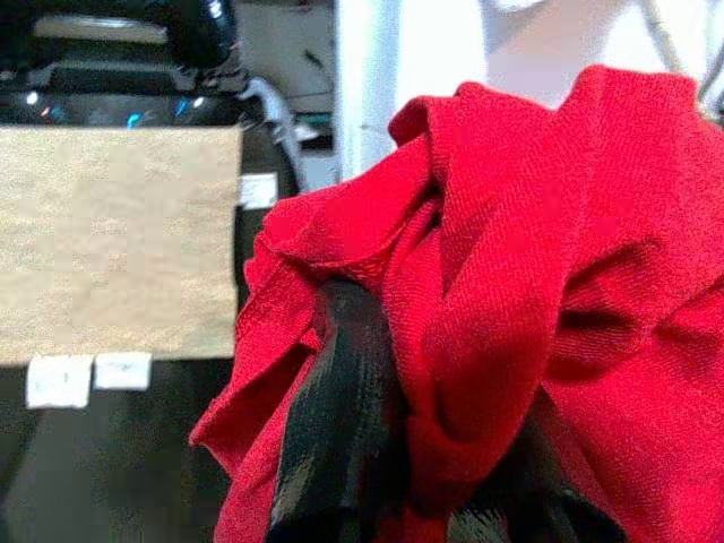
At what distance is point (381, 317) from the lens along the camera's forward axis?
72 millimetres

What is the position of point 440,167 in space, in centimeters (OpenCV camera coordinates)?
(1.3, -1.7, 7.8)

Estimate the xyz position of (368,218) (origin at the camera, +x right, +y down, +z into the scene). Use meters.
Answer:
(0.001, -0.009, 0.084)

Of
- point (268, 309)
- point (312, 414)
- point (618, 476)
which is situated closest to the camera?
point (312, 414)

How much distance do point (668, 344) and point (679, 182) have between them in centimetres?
3.1

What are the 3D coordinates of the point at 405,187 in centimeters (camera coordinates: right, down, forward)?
(0.8, -1.4, 8.3)

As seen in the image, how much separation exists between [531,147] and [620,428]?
0.05m

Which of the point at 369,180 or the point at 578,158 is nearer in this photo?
the point at 578,158

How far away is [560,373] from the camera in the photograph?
82 millimetres

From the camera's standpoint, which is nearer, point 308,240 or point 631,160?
point 631,160

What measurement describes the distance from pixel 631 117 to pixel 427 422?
55 millimetres

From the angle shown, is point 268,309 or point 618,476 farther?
point 268,309

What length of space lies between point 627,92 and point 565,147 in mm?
19

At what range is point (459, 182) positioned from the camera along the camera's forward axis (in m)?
0.07

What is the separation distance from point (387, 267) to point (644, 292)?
0.04m

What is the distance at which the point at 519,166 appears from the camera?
0.214ft

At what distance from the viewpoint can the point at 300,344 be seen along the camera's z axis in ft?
0.35

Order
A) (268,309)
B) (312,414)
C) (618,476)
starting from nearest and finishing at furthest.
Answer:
(312,414) → (618,476) → (268,309)

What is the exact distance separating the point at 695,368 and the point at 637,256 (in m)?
0.03

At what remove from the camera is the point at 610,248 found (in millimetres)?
65

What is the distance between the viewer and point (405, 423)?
0.201 feet

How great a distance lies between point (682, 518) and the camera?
3.13 inches

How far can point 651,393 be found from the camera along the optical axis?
8.1cm
